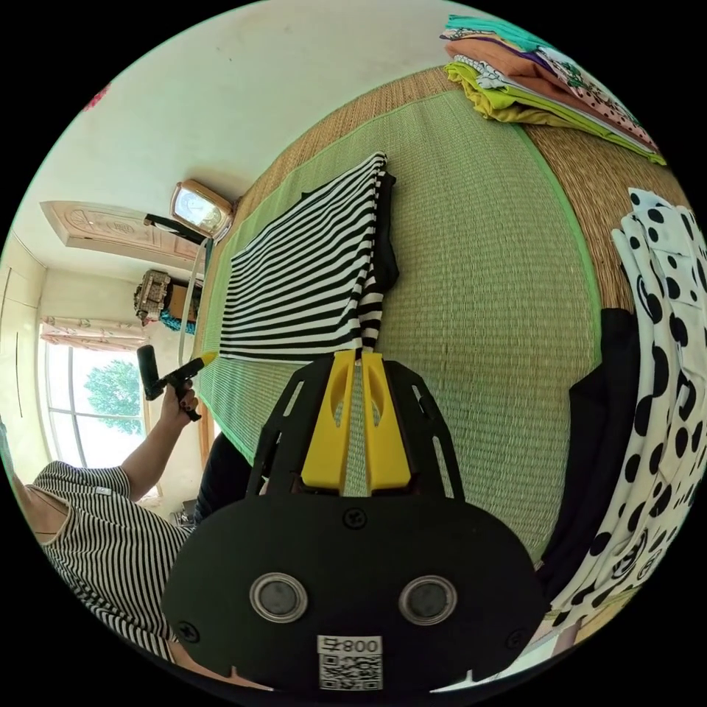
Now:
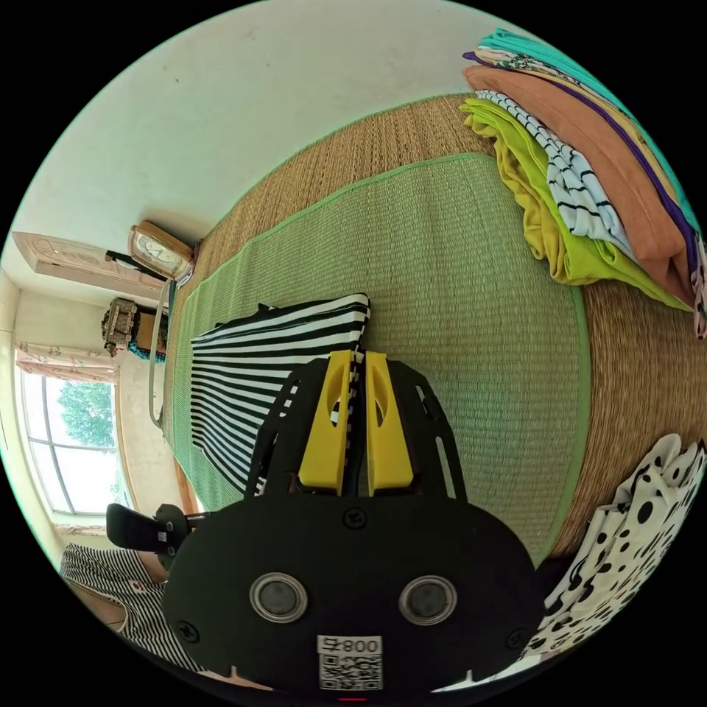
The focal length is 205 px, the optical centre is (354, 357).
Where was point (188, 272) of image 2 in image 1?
[227, 225]
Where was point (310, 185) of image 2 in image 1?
[342, 128]
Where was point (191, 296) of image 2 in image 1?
[230, 240]
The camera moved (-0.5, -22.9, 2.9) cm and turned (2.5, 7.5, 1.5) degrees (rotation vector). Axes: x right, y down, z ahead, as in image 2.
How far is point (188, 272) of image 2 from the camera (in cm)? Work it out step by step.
Match in image 1: (227, 225)
Lens distortion: too large to triangulate
Depth by eye ≈ 71.0 cm
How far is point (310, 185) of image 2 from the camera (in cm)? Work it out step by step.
Match in image 1: (342, 128)
Lens distortion: too large to triangulate
Depth by eye ≈ 30.5 cm
